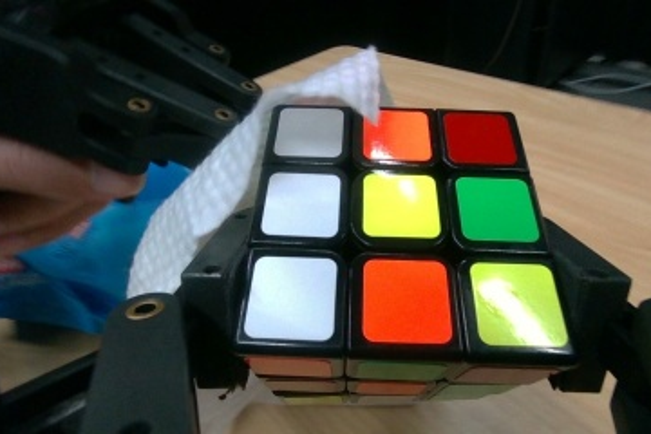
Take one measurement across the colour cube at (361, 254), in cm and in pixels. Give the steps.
True span ≈ 5.9 cm
Endpoints: (250, 254), (550, 254)
Span in the image = 550 - 250 = 300 px
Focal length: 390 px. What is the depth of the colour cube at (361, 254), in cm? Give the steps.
Depth = focal length · true span / span in the image = 390 · 5.9 / 300 = 7.7 cm
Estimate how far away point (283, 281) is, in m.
0.074
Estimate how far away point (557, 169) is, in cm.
32.2
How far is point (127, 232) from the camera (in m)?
0.239
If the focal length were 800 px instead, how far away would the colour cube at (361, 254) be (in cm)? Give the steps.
Depth = focal length · true span / span in the image = 800 · 5.9 / 300 = 15.7 cm
